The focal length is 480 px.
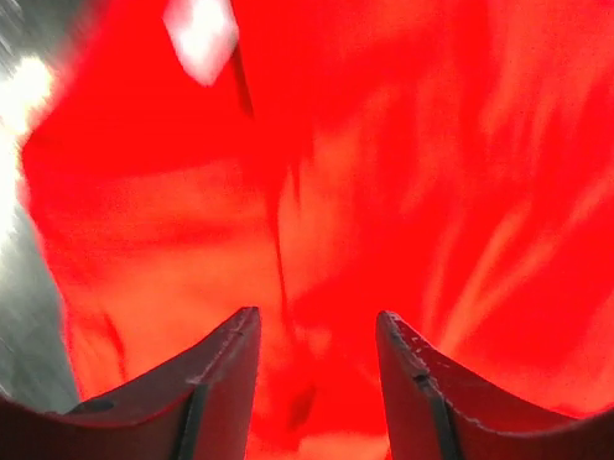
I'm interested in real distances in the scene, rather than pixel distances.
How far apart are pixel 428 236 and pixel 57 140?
0.599ft

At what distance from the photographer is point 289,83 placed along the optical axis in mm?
214

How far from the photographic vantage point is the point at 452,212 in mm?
261

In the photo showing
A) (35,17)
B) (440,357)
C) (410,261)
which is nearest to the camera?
(440,357)

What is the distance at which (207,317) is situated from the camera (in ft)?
0.792

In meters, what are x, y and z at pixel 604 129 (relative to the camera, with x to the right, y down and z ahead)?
(0.173, -0.059, 0.276)

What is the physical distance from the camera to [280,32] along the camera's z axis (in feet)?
0.676

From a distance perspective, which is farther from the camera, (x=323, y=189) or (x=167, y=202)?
(x=323, y=189)

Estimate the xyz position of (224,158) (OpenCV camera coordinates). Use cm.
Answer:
(-3.6, -3.1, 21.6)

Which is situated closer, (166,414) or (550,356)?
(166,414)

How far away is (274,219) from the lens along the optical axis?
23.5cm

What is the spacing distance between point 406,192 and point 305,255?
62 mm

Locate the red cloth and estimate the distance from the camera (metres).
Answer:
(316, 365), 0.270 metres

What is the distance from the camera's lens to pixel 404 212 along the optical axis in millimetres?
253

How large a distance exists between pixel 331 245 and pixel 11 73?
153mm

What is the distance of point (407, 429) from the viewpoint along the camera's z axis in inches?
3.91

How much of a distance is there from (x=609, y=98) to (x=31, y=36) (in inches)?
11.32

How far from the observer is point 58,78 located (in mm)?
192
